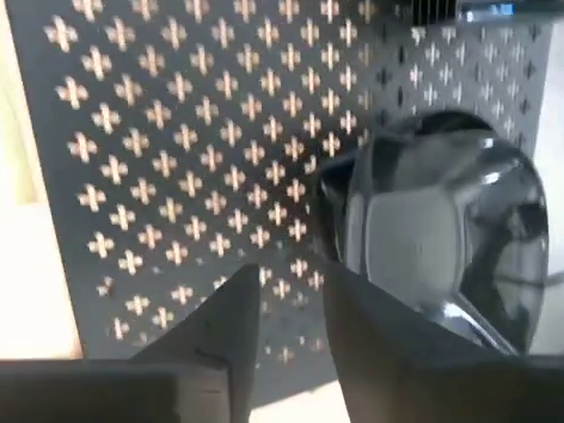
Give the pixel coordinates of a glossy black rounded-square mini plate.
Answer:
(441, 222)

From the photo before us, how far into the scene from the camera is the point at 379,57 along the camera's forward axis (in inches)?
5.95

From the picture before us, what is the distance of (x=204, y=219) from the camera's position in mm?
137

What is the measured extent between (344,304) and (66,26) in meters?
0.106

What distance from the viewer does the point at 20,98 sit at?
214mm

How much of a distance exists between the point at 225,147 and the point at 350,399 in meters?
0.087

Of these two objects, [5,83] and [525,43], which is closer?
[525,43]

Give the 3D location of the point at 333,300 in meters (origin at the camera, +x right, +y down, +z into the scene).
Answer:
(0.013, 0.022, 0.096)

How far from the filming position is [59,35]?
105 millimetres

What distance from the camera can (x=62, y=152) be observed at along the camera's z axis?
4.42 inches

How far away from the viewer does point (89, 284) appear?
12.5 centimetres

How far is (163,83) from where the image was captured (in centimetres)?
12.0

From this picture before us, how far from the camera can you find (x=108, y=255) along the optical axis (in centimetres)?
12.5

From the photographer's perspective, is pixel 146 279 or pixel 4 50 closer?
pixel 146 279

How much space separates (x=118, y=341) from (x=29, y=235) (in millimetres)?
145

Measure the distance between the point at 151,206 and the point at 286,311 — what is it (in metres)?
0.071

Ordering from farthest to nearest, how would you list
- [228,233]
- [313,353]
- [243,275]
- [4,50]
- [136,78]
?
1. [4,50]
2. [313,353]
3. [228,233]
4. [136,78]
5. [243,275]

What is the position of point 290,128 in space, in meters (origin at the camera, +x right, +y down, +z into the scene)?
(0.003, -0.030, 0.143)
